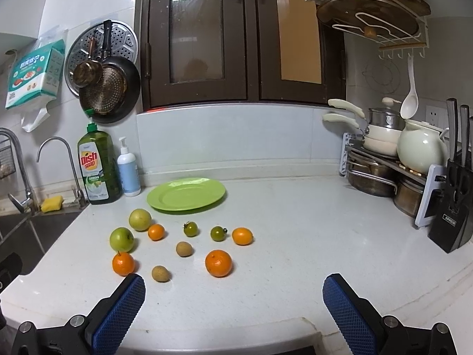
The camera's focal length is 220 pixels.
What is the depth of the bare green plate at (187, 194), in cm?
60.7
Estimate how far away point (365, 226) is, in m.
0.443
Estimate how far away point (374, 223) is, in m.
0.451
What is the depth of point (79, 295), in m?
0.273
